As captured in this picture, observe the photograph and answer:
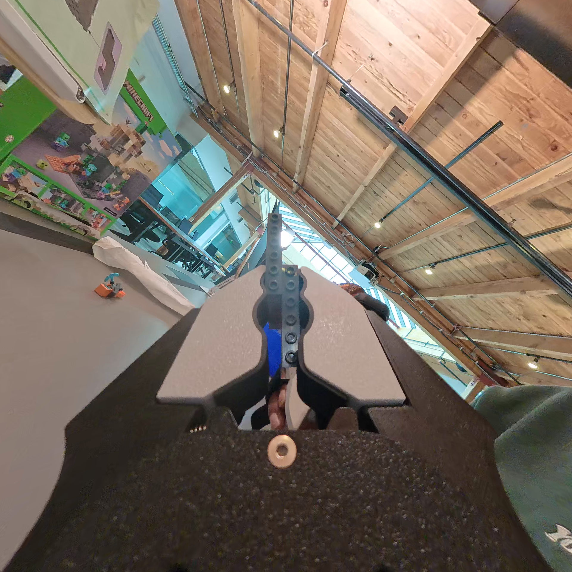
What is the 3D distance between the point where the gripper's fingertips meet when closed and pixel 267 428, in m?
0.21

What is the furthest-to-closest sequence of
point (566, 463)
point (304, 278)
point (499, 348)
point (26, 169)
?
point (499, 348) → point (26, 169) → point (566, 463) → point (304, 278)

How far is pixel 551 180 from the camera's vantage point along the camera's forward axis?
201.5 centimetres

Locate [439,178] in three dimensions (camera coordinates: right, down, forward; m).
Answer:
(1.604, -1.121, 2.511)

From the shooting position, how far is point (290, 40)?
117.01 inches

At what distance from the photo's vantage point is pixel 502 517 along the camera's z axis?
0.146ft

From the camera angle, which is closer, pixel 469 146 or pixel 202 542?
pixel 202 542

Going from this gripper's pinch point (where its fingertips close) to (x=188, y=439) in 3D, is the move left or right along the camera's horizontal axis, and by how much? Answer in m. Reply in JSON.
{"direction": "left", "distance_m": 0.019}

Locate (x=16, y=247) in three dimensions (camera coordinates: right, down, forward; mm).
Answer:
(-306, -44, 272)

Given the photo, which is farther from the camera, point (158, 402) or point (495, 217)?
point (495, 217)

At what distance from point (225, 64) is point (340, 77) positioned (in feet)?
9.32

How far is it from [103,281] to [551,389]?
0.64 metres

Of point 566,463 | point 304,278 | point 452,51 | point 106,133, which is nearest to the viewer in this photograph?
point 304,278

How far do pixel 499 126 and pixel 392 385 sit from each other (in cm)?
315.0

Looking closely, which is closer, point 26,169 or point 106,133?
point 26,169

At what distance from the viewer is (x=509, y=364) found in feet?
15.54

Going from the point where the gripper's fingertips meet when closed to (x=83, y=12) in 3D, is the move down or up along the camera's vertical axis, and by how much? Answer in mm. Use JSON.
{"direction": "up", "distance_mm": 256}

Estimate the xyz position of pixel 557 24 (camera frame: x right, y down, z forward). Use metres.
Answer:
(1.134, -1.093, 1.002)

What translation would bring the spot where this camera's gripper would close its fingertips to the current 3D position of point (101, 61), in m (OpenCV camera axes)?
(-0.204, -0.240, 0.124)

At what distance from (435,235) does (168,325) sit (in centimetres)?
387.8

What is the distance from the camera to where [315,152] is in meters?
4.33

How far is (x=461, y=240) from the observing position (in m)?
3.53

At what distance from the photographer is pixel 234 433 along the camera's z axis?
52 mm

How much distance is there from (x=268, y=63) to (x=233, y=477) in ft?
15.73

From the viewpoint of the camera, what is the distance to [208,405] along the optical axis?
0.06 meters

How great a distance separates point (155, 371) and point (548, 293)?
420.2 cm

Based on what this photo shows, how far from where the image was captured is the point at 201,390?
64 mm
